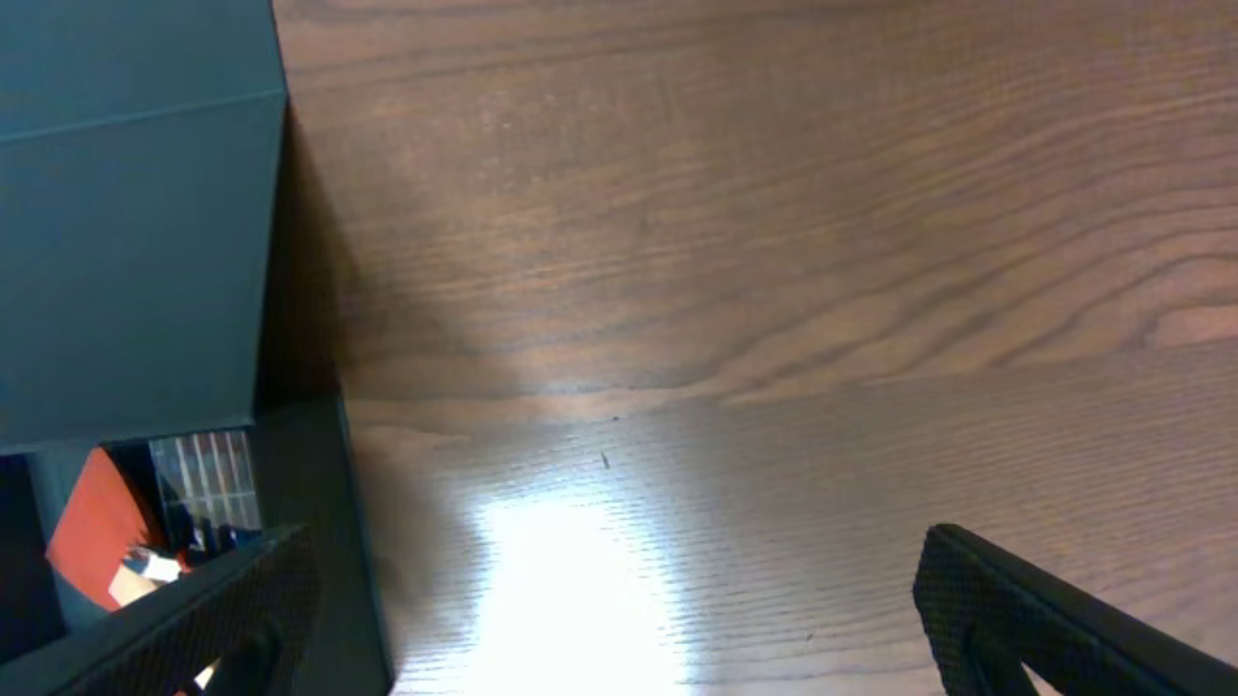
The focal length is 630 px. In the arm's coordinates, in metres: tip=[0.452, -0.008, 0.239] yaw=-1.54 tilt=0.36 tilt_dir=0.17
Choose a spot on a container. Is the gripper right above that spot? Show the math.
Container: at (134, 213)
Where the gripper would land: (639, 376)
Error right in the picture ≈ -0.258 m
Error up in the picture ≈ 0.083 m
Picture right, in the arm's axes = (cos(yaw), sin(yaw)) = (cos(-1.54), sin(-1.54)) = (0.031, -1.000)
Picture up, in the arm's axes = (-sin(yaw), cos(yaw)) = (1.000, 0.031)
Move = error right × picture right + error up × picture up = -0.258 × (0.031, -1.000) + 0.083 × (1.000, 0.031) = (0.075, 0.261) m
Goal = tip + move = (0.452, -0.008) + (0.075, 0.261) = (0.527, 0.253) m
Length of the move = √(0.075² + 0.261²) = 0.272 m
Lined up (within 0.02 m)? 0.272 ≥ 0.02, so no
